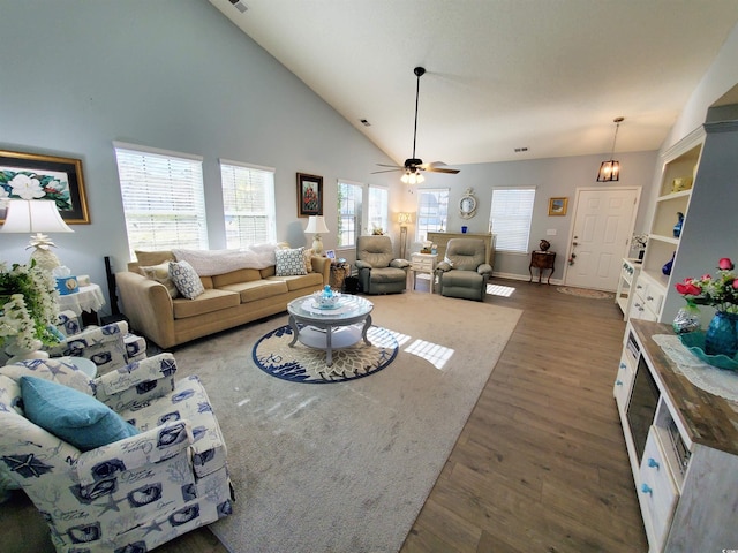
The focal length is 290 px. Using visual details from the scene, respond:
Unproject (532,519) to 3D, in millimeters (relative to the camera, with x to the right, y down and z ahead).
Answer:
(773, 1150, 1389)

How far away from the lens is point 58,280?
99.8 inches

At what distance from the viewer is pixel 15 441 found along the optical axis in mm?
899

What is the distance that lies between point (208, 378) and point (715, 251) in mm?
3972

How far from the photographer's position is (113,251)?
3141mm

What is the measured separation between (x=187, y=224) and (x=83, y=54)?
175 cm

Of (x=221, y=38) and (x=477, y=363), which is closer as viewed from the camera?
(x=477, y=363)

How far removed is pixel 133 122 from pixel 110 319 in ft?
6.80

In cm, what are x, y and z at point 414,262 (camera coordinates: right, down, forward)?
(88, -28, 570)

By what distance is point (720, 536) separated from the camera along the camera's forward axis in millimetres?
1044

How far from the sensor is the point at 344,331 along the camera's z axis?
3252mm

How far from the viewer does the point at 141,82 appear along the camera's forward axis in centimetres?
310

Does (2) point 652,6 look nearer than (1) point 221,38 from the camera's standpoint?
Yes

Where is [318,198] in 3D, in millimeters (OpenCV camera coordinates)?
(-904, -1402, 5281)

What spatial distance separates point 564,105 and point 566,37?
1372 millimetres

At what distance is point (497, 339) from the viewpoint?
11.1 feet

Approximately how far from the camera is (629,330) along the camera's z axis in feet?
7.09

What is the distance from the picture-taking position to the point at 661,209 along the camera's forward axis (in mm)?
3156

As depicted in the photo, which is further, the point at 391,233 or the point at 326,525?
the point at 391,233

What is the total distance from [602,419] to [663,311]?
104 cm

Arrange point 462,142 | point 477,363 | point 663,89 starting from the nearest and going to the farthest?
point 477,363 → point 663,89 → point 462,142

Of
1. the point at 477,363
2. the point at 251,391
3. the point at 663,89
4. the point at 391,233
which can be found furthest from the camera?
the point at 391,233

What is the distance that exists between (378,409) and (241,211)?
11.3 ft
